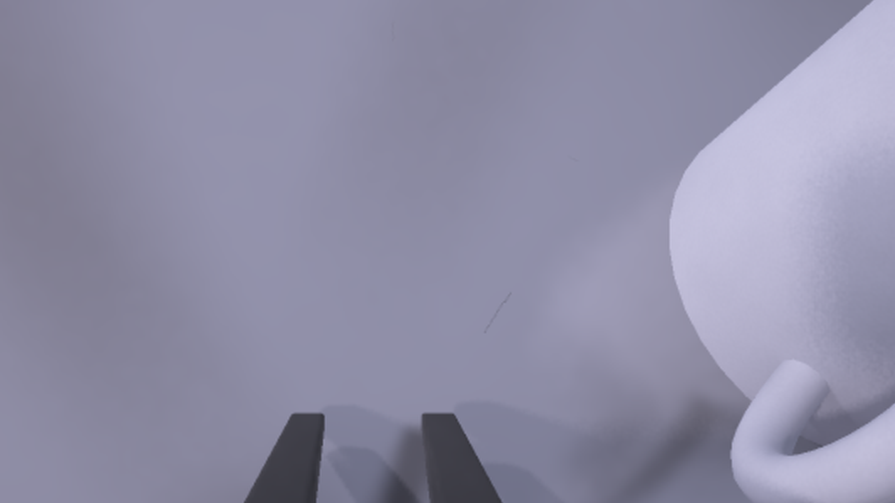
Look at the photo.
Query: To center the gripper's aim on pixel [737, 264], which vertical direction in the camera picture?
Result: Nudge it up.
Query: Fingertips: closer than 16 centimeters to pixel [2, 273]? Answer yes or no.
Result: yes
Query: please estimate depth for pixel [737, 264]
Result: Close to 15.6 centimeters.
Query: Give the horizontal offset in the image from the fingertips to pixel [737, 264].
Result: It comes to 7.7 centimeters to the right.
